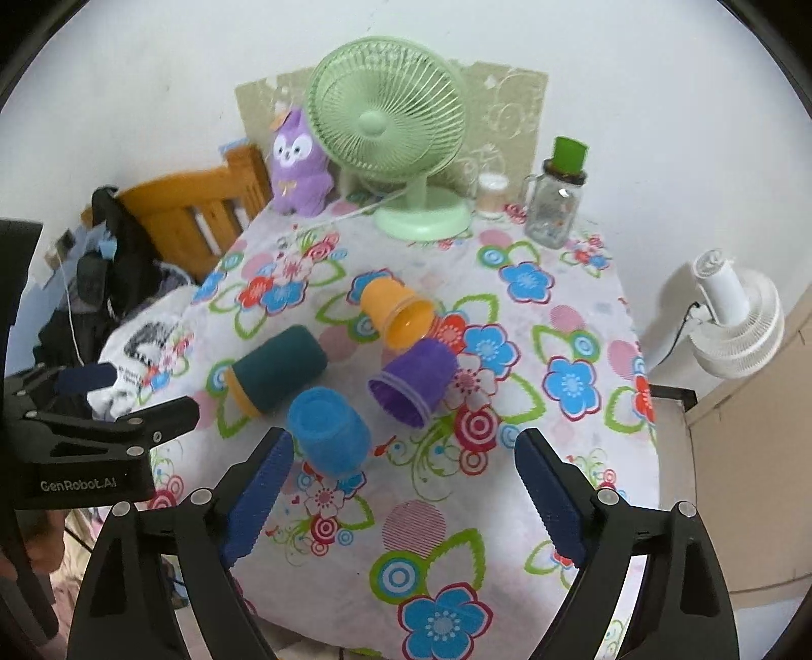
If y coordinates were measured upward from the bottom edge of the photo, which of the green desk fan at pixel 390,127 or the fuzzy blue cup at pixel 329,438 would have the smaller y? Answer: The fuzzy blue cup.
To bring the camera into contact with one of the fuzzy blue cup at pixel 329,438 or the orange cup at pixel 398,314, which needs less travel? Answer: The fuzzy blue cup.
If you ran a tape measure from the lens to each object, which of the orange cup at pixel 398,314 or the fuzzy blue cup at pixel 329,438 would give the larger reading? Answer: The orange cup.
